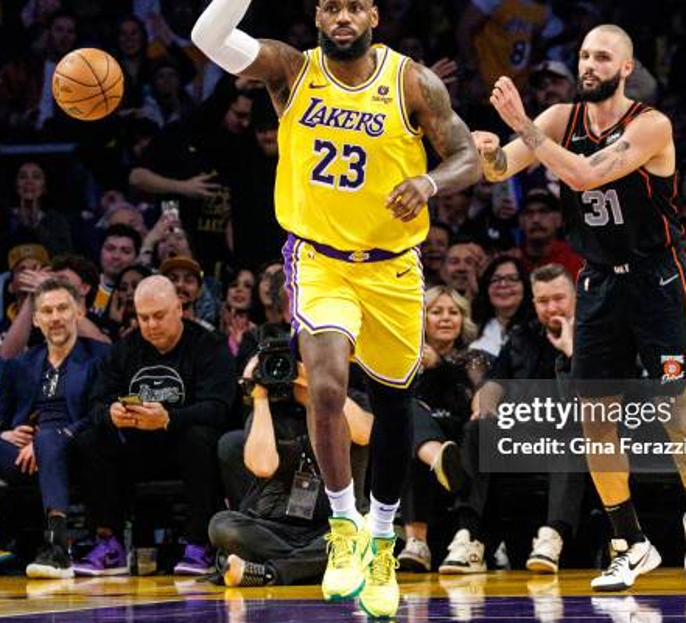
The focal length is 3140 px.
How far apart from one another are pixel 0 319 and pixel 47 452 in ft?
12.7

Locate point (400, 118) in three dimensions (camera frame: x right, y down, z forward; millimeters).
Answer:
(206, -691, 11244)

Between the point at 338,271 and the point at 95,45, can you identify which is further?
the point at 95,45

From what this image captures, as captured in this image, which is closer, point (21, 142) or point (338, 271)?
point (338, 271)

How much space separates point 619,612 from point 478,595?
1.84 metres

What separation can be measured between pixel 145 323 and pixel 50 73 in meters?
7.15

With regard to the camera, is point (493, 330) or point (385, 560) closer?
point (385, 560)

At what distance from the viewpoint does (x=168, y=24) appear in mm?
24058

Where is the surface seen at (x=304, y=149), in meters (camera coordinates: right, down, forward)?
(-0.14, -0.58, 11.18)

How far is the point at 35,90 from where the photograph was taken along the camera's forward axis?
23.5m

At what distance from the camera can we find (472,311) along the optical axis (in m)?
17.5

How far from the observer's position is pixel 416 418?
1588 cm

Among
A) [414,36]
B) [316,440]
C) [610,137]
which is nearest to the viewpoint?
[316,440]

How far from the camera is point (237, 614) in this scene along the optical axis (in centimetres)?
1130

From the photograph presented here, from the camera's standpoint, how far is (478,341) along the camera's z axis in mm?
17258

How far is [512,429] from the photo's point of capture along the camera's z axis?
51.6ft

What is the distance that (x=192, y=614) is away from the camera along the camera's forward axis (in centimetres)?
1140

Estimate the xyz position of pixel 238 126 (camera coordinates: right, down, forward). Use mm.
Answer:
(-685, -1217, 20649)

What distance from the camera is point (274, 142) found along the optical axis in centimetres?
2035

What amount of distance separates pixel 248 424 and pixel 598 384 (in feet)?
9.46

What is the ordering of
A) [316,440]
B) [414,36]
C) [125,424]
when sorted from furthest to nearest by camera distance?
[414,36]
[125,424]
[316,440]

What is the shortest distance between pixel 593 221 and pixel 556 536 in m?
2.62

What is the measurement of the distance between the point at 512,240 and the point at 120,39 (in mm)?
4563
